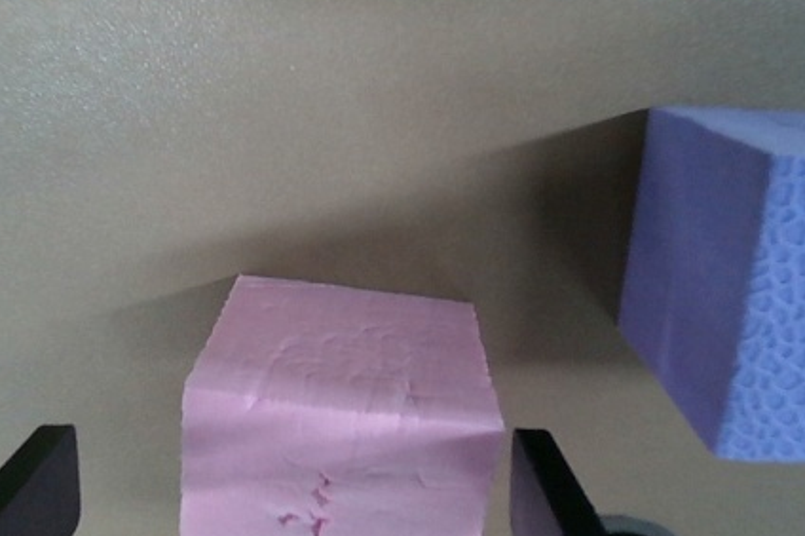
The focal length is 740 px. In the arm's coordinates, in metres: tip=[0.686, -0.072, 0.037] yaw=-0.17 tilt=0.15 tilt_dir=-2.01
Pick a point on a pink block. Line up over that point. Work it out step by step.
Pink block: at (335, 462)
Going straight down, the gripper lands at: (294, 470)
Offset right in the image: about 0.010 m
Offset up in the image: about 0.013 m
Image right, in the arm's axes = (cos(yaw), sin(yaw)) = (cos(-0.17), sin(-0.17)) = (0.986, -0.169)
Image up, in the arm's axes = (-sin(yaw), cos(yaw)) = (0.169, 0.986)
Move = offset right * image right + offset up * image up = 0.010 * (0.986, -0.169) + 0.013 * (0.169, 0.986) = (0.012, 0.011) m
Goal = tip + move = (0.686, -0.072) + (0.012, 0.011) = (0.698, -0.061) m
Length of the move = sqrt(0.012^2 + 0.011^2) = 0.016 m
Lined up already (within 0.02 m)? 0.016 < 0.02, so yes
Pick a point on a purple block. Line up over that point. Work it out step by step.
Purple block: at (788, 280)
Going straight down, the gripper lands at: (294, 470)
Offset right in the image: about 0.092 m
Offset up in the image: about 0.051 m
Image right, in the arm's axes = (cos(yaw), sin(yaw)) = (cos(-0.17), sin(-0.17)) = (0.986, -0.169)
Image up, in the arm's axes = (-sin(yaw), cos(yaw)) = (0.169, 0.986)
Move = offset right * image right + offset up * image up = 0.092 * (0.986, -0.169) + 0.051 * (0.169, 0.986) = (0.099, 0.035) m
Goal = tip + move = (0.686, -0.072) + (0.099, 0.035) = (0.785, -0.037) m
Length of the move = sqrt(0.099^2 + 0.035^2) = 0.105 m
Lined up already (within 0.02 m)? 0.105 >= 0.02, so no
